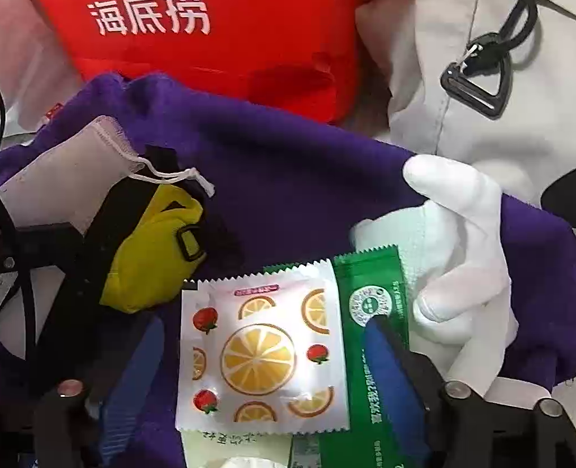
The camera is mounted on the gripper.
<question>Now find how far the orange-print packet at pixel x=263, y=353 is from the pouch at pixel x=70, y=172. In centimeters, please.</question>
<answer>10.7 cm.</answer>
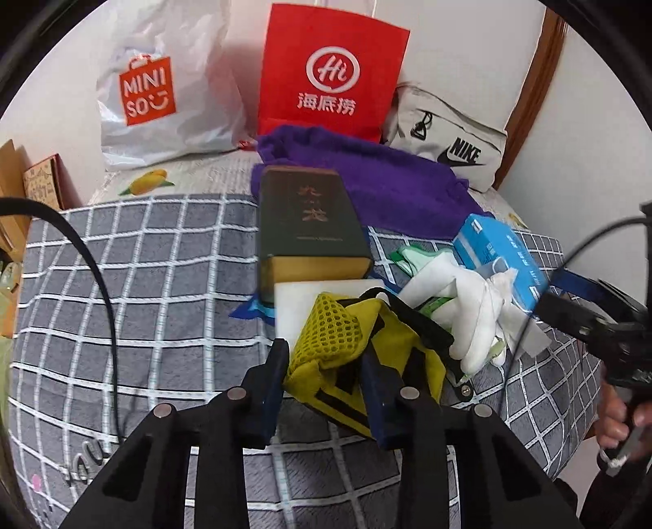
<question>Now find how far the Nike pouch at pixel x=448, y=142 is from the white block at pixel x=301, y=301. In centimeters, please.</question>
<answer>46.2 cm.</answer>
